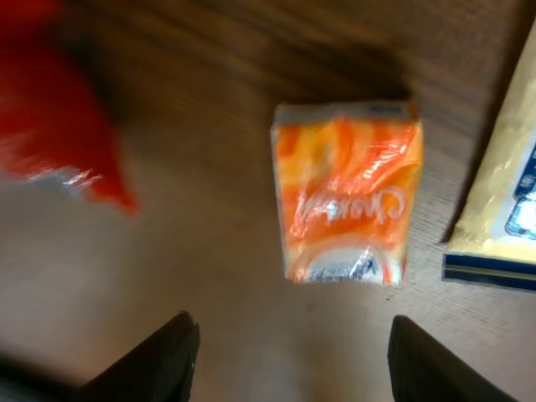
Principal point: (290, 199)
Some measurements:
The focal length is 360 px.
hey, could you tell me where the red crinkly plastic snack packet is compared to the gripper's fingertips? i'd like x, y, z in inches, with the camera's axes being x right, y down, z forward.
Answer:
(-3.5, -2.4, 1.0)
